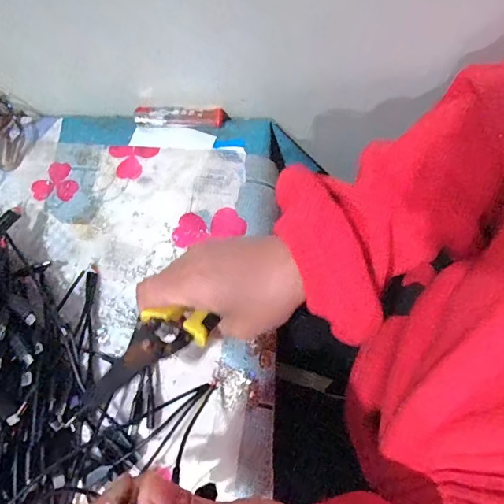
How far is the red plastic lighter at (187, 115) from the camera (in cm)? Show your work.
Endpoints: (134, 116), (229, 117)
Actual size ≈ 9.2 cm
Size in pixels = √((229 - 134)² + (117 - 116)²) = 95 px
Focal length ≈ 440 px
Depth = focal length × actual size / size in pixels = 440 × 9.2 / 95 = 42.6 cm
